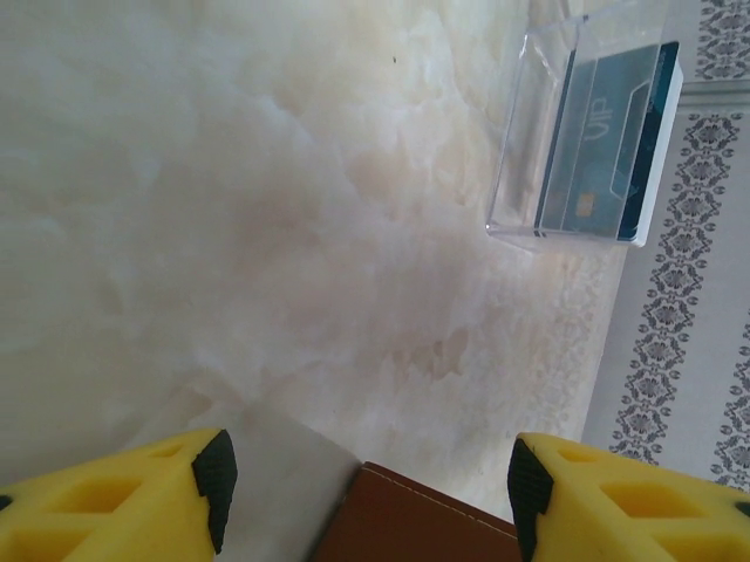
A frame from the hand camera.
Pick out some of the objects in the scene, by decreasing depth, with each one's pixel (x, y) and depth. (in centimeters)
1. clear plastic card box: [594, 97], 22.8 cm
2. blue VIP card: [605, 136], 22.2 cm
3. brown leather box: [384, 515], 16.0 cm

